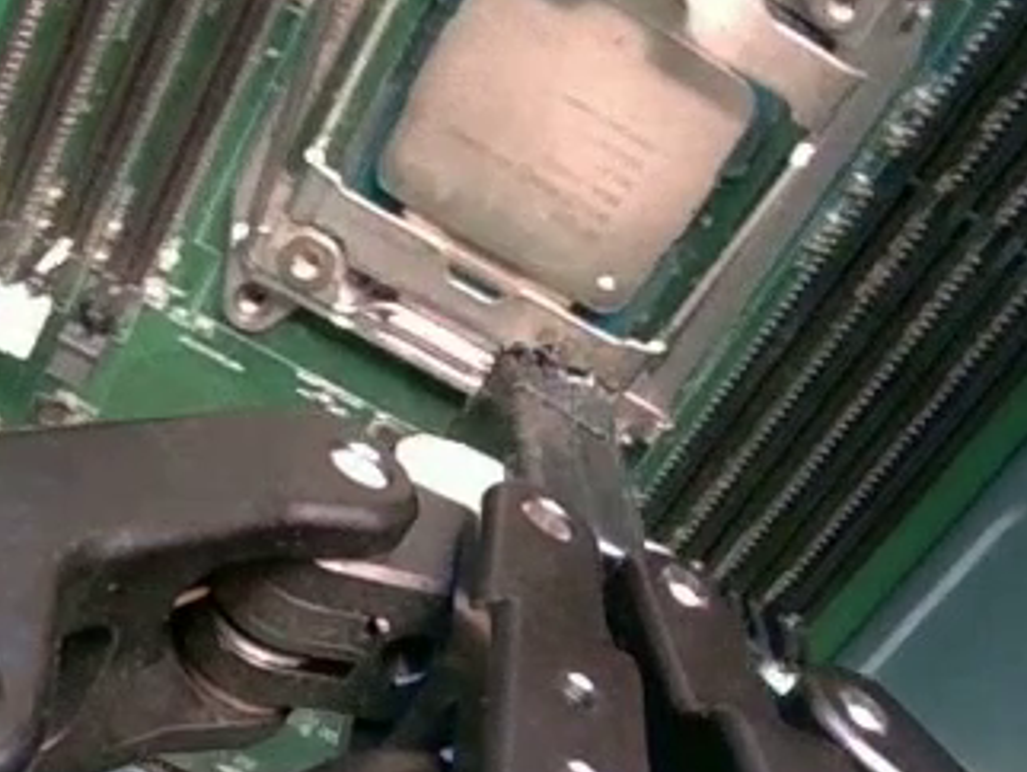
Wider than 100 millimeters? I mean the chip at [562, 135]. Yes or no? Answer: No.
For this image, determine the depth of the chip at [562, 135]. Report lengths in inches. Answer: Approximately 7.0 inches.
